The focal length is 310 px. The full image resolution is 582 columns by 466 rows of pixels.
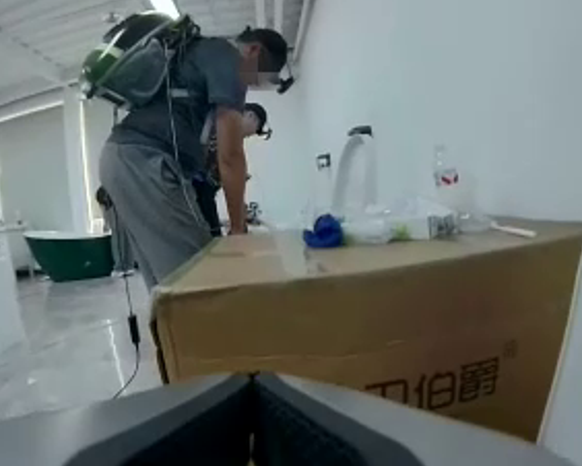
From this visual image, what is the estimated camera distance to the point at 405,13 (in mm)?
987

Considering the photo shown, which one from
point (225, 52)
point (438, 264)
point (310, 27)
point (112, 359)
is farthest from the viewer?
point (310, 27)

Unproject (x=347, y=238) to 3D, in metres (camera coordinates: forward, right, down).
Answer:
(0.704, 0.128, 0.012)

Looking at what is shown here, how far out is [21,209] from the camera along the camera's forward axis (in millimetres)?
2684

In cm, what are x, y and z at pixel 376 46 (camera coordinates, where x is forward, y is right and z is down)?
(129.2, 40.3, -84.9)

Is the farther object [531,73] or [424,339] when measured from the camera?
[531,73]

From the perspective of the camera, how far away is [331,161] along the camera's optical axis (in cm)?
246.1

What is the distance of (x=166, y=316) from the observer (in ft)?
1.328

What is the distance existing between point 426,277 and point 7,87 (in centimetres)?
418.8

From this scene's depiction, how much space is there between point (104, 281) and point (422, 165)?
2.529 m

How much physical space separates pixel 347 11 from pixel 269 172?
2016 millimetres

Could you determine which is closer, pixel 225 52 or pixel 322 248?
pixel 322 248

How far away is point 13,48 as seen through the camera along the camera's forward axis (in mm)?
2019

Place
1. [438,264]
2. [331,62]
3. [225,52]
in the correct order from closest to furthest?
[438,264] → [225,52] → [331,62]

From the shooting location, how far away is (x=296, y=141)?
130.92 inches

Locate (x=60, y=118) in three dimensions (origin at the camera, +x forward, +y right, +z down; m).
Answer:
(2.650, -2.370, -1.186)

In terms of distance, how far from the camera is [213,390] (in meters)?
0.094

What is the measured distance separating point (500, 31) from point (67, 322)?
2.234 metres

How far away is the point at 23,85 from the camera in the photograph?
8.233 ft

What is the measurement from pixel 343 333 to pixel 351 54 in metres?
1.655

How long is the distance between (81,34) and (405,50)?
301.0 cm

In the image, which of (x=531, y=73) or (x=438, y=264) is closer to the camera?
(x=438, y=264)

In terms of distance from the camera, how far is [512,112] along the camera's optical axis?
2.115 feet
